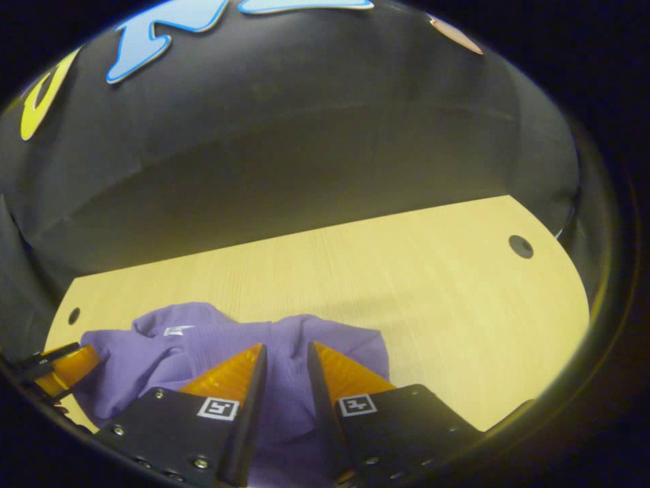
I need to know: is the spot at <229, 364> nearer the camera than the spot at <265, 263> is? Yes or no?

Yes.

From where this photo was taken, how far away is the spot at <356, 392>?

0.079 m.

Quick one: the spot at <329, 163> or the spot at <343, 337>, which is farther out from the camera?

The spot at <329, 163>.

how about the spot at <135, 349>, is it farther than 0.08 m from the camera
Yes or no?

Yes.

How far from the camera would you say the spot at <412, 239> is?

0.289 m.

